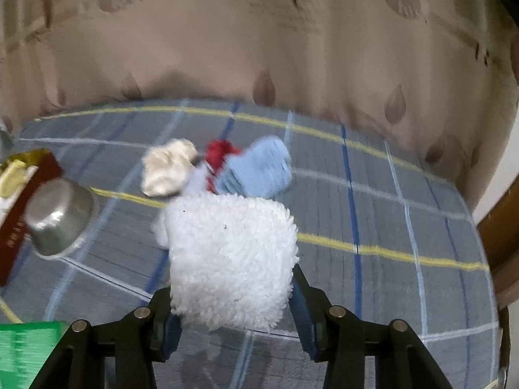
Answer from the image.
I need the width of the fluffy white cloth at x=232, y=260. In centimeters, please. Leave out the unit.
5.6
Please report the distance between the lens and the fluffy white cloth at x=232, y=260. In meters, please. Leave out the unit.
0.090
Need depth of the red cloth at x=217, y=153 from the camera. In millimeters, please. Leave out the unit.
264
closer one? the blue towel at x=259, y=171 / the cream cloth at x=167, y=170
blue towel
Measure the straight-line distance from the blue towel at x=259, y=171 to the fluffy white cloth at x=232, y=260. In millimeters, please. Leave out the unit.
155
